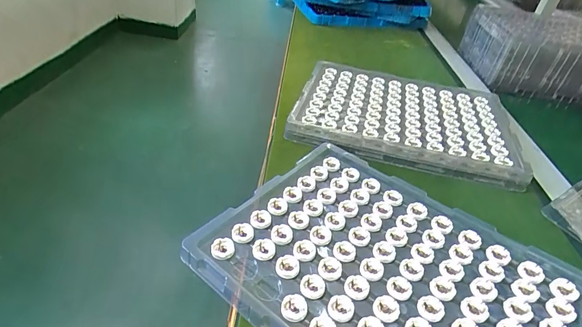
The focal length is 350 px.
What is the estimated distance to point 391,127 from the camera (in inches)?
21.38

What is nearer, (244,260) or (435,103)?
(244,260)

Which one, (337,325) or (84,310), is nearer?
(337,325)

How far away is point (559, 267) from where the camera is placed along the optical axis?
14.62 inches

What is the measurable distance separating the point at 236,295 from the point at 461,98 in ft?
1.774

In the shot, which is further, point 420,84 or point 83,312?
point 83,312

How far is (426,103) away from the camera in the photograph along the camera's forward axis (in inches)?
24.25

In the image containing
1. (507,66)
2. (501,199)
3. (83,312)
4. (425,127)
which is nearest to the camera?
(501,199)

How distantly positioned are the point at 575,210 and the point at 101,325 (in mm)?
1332

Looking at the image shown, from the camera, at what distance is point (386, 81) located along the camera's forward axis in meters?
0.668

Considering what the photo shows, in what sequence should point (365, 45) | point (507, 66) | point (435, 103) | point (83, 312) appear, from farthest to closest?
1. point (83, 312)
2. point (365, 45)
3. point (507, 66)
4. point (435, 103)

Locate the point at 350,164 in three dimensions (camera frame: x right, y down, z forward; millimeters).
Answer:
(81, 1, 482)

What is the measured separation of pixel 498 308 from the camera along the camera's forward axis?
0.333 metres

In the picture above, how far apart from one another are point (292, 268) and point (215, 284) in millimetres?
75

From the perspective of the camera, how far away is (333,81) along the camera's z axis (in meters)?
0.650

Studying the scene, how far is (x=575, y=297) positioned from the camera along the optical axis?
0.347m

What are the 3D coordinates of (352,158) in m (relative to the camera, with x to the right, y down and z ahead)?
(0.085, -0.006, 0.490)

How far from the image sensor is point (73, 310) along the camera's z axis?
4.057 feet

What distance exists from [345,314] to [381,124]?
32.1 cm

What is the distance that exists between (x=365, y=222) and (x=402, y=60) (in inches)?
26.82

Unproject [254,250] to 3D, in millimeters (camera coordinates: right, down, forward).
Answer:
(-37, 89, 362)

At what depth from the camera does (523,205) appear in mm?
465

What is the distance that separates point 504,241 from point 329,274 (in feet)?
0.674
